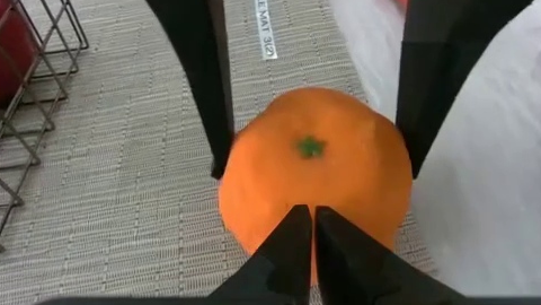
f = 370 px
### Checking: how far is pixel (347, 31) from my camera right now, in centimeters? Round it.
Approx. 24 cm

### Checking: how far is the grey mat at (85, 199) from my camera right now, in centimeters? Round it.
Approx. 18 cm

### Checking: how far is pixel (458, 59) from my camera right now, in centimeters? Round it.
Approx. 11 cm

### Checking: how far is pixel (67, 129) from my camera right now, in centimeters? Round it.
Approx. 22 cm

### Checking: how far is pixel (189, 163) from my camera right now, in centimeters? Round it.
Approx. 19 cm

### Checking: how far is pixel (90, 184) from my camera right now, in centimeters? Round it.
Approx. 19 cm

